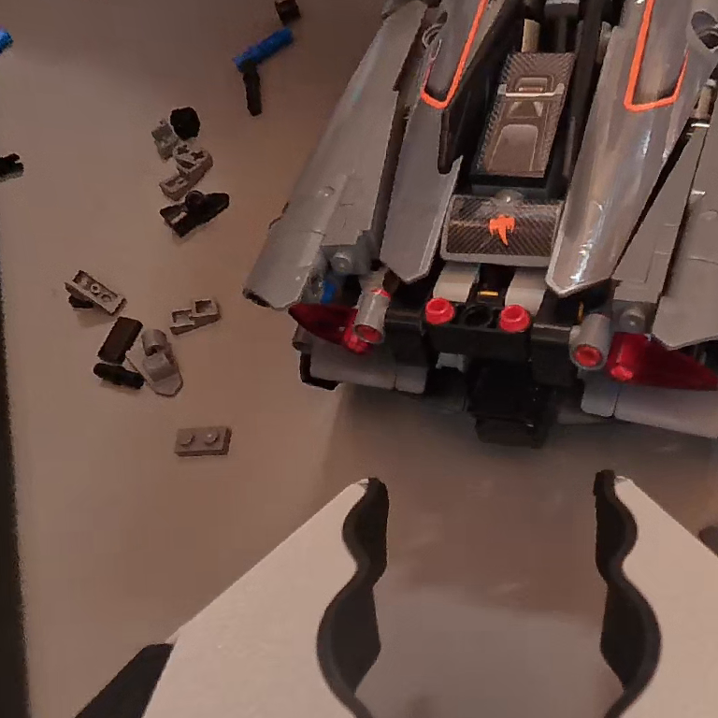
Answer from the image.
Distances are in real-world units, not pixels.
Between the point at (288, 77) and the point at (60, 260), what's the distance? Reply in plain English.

Straight-line distance, the point at (288, 77) to the point at (60, 260): 10.8 centimetres.

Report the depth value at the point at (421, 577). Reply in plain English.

Seen from the camera, the point at (421, 577) lies at a depth of 19.3 centimetres.

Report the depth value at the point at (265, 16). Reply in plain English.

The camera depth at the point at (265, 16) is 35.4 centimetres.

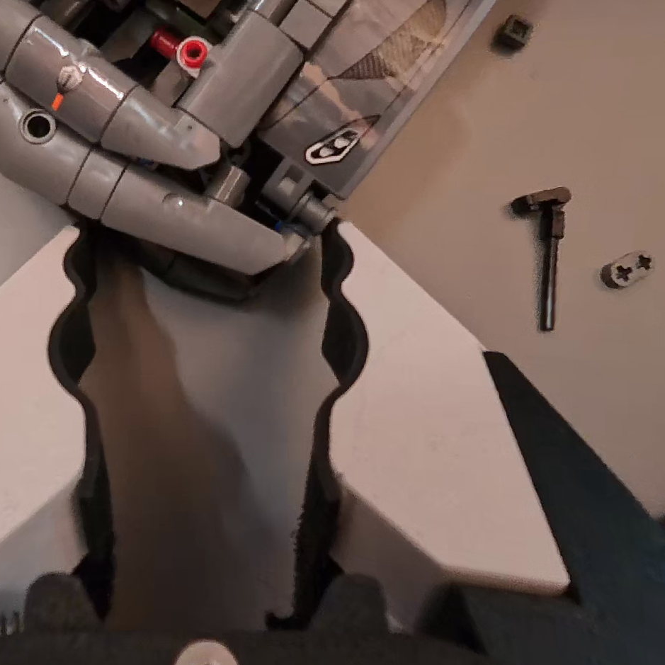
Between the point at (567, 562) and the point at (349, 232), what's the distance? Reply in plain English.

Straight-line distance, the point at (567, 562) to the point at (349, 232): 7.3 centimetres.

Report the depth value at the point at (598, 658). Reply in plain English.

Seen from the camera, the point at (598, 658) lies at a depth of 6.4 centimetres.

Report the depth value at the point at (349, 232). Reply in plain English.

The camera depth at the point at (349, 232) is 12.4 centimetres.

